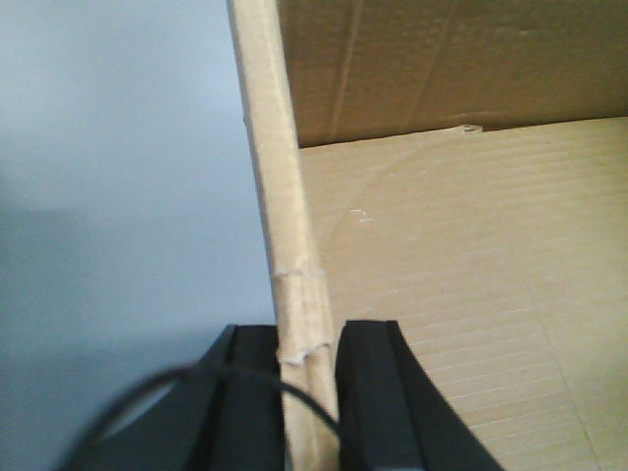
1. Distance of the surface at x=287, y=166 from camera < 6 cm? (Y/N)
N
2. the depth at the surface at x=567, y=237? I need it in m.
Close to 0.322 m.
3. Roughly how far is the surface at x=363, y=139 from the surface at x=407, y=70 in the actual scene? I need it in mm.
Roughly 68 mm.
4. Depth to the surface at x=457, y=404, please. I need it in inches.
That's 10.6 in.
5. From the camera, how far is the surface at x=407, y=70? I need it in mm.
The camera is 281 mm from the surface at x=407, y=70.
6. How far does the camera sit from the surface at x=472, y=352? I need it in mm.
It's 283 mm away.
